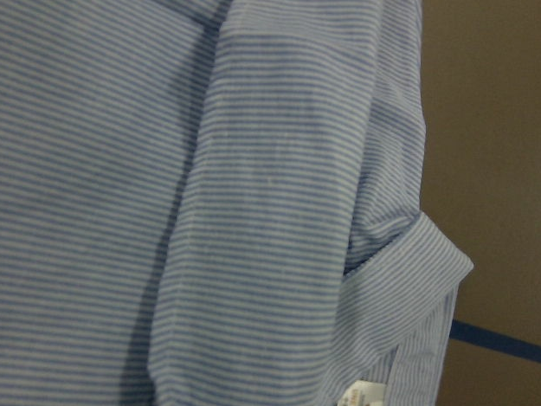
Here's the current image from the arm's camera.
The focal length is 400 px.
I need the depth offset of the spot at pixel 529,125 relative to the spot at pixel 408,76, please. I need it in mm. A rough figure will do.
44 mm.

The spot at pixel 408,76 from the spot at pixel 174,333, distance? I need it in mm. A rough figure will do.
160 mm.

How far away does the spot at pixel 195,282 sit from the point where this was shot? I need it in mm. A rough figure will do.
131 mm.

